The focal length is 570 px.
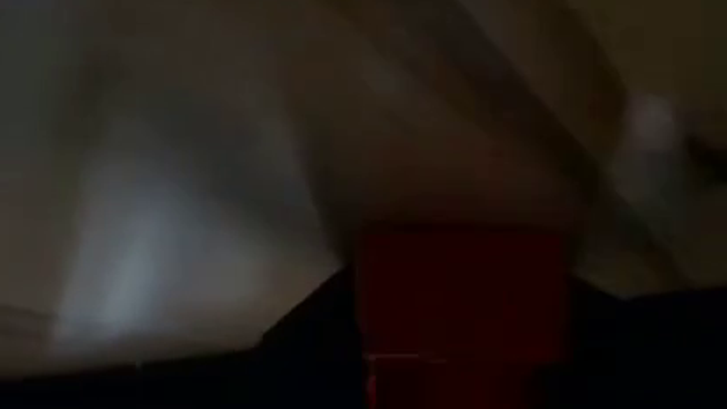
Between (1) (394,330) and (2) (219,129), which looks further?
(1) (394,330)

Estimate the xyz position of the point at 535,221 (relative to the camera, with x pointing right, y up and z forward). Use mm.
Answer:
(24, -2, 80)

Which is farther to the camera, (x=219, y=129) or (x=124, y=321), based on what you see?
(x=124, y=321)

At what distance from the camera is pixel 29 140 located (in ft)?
0.216

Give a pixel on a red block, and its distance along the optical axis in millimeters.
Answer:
(456, 330), 83 millimeters

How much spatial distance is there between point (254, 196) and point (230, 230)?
1.3 cm

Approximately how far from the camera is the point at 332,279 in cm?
9.8

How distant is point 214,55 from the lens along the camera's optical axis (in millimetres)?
50

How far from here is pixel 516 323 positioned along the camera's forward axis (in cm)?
8.2

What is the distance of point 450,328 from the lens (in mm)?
83

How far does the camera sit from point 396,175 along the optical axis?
0.069m

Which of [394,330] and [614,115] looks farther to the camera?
[394,330]

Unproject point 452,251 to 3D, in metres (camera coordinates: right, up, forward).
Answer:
(0.013, -0.007, 0.083)

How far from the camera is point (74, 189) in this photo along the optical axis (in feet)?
0.251

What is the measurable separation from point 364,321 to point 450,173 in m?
0.028

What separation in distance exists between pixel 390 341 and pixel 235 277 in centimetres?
3.7

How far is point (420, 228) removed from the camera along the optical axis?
8.3cm

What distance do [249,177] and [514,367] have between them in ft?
0.157
